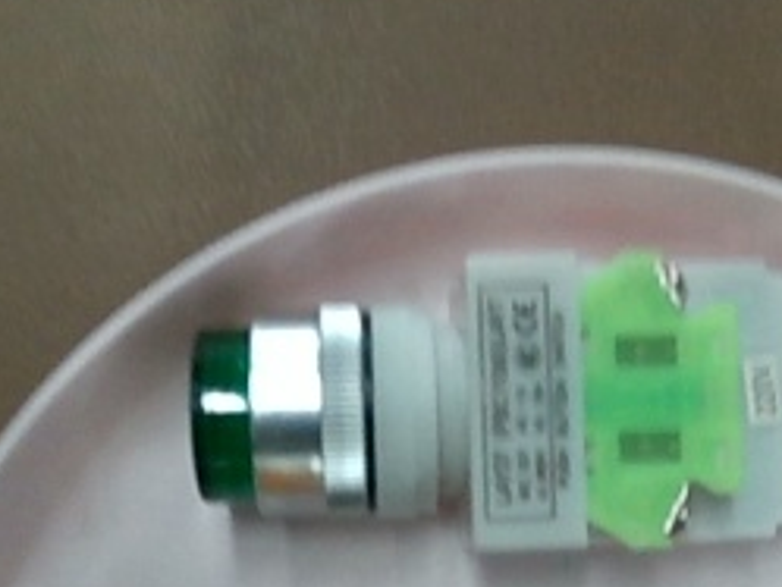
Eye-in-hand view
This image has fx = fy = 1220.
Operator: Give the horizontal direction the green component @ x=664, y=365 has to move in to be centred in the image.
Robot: Left
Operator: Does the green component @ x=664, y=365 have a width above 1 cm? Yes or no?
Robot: Yes
